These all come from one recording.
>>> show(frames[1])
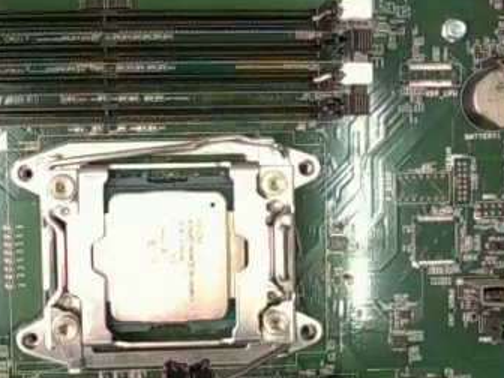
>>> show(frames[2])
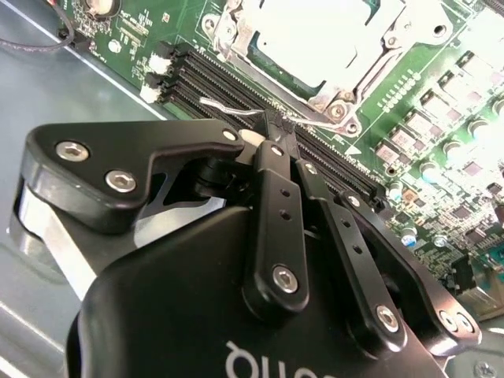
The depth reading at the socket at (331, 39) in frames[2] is 144 mm.
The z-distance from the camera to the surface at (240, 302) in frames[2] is 67 mm.
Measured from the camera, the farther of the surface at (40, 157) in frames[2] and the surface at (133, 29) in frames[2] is the surface at (133, 29) in frames[2].
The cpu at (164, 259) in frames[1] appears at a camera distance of 194 mm.
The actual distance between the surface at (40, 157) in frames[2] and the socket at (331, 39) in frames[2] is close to 130 mm.
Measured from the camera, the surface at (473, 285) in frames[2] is 165 mm away.
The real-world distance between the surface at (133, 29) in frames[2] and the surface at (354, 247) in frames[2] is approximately 180 mm.
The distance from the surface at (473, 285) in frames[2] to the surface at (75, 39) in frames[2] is 275 mm.
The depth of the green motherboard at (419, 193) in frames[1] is 219 mm.
